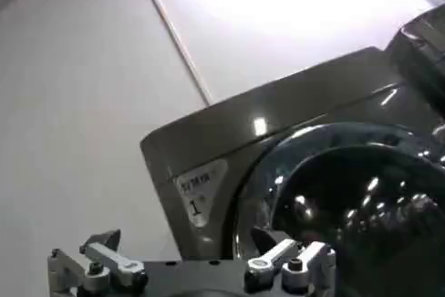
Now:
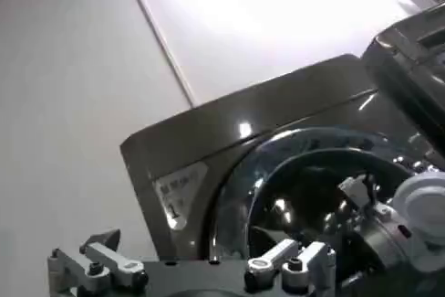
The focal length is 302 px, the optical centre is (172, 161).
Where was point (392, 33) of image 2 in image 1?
[419, 24]
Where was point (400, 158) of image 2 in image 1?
[426, 152]
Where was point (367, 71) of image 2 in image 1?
[391, 65]
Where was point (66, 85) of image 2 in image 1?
[81, 84]
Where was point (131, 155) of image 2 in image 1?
[150, 152]
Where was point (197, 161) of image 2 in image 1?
[217, 158]
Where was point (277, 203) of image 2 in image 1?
[298, 200]
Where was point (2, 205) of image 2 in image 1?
[21, 202]
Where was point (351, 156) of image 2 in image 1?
[375, 151]
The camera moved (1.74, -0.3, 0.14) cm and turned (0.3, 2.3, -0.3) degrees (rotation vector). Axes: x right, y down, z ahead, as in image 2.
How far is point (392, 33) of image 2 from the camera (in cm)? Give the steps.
In image 1: (419, 24)
Lens distortion: small
Corrected for the turn = (419, 24) rotated by (-0.3, -2.3, 0.3) degrees = (400, 31)
Shift in x = 400 - 392 = 8 px, too small to triangulate
Depth: about 81.0 cm
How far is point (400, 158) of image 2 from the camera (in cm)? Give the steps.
In image 1: (426, 152)
Lens distortion: small
Corrected for the turn = (426, 152) rotated by (-0.3, -2.3, 0.3) degrees = (406, 155)
Shift in x = 406 - 400 = 6 px, too small to triangulate
Depth: about 59.6 cm
